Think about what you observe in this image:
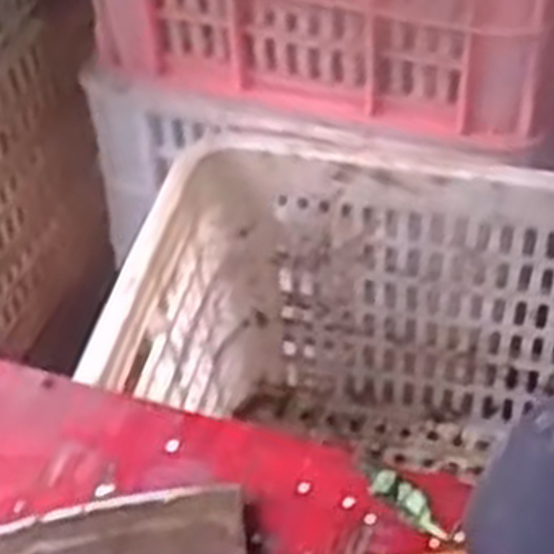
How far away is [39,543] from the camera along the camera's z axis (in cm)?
56.7

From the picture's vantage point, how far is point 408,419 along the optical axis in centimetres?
100.9

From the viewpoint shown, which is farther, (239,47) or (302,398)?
(302,398)

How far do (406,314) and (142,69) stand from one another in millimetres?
267

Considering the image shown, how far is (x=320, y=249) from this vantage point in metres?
0.917

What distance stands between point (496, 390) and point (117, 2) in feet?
1.353

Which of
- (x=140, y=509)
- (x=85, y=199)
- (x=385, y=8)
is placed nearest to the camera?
(x=140, y=509)

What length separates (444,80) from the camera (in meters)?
0.823

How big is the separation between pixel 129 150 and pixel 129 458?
0.377 meters

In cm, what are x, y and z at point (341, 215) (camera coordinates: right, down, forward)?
(4.6, -4.4, 88.3)

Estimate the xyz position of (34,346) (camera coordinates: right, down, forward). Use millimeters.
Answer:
(-212, 61, 1110)

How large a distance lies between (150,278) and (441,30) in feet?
0.811

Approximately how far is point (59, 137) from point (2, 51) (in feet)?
0.477

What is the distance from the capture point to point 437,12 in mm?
783

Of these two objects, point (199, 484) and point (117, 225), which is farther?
point (117, 225)

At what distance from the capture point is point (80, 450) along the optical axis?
0.608m

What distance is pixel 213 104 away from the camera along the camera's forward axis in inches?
34.74

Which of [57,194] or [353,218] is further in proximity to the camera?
[57,194]

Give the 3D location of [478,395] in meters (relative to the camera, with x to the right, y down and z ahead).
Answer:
(0.160, 0.094, 0.983)

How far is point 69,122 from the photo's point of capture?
1.044 metres

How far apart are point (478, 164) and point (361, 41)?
11.4 cm

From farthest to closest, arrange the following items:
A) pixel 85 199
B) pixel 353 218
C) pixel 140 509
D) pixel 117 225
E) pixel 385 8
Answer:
pixel 85 199, pixel 117 225, pixel 353 218, pixel 385 8, pixel 140 509

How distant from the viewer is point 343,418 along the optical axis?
3.362ft
